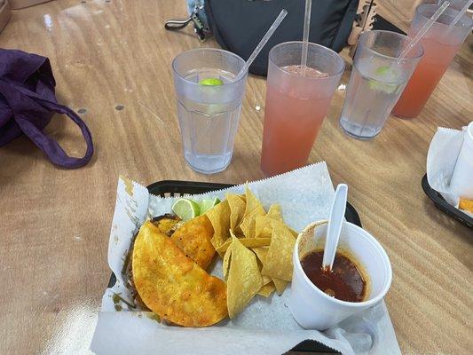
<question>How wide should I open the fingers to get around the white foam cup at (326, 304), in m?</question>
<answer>about 0.108 metres</answer>
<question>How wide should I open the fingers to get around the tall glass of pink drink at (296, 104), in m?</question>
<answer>about 0.071 metres</answer>
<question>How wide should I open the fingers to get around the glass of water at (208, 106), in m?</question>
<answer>about 0.076 metres</answer>
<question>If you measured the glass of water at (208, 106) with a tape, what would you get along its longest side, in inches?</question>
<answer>about 5.9 inches</answer>
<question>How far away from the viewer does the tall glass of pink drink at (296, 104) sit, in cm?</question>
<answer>about 65.1 centimetres</answer>
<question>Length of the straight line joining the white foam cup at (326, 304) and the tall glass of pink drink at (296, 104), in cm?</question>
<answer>about 23.7 centimetres</answer>
